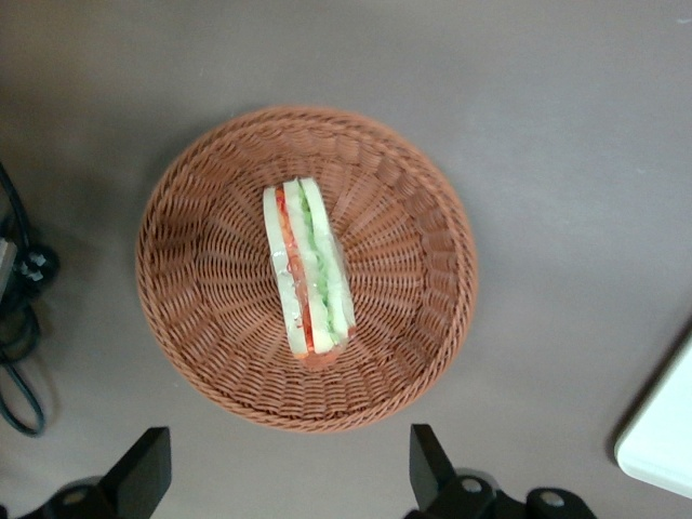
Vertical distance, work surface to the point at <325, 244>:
7.5 centimeters
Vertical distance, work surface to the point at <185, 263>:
2.2 centimeters
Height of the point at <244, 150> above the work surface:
3.3 centimeters
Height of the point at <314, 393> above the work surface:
2.8 centimeters
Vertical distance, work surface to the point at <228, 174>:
2.2 centimeters
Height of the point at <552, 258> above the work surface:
0.0 centimeters
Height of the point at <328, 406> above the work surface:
4.1 centimeters
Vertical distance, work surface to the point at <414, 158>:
5.2 centimeters
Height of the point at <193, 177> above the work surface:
4.3 centimeters
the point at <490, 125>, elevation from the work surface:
0.0 centimeters
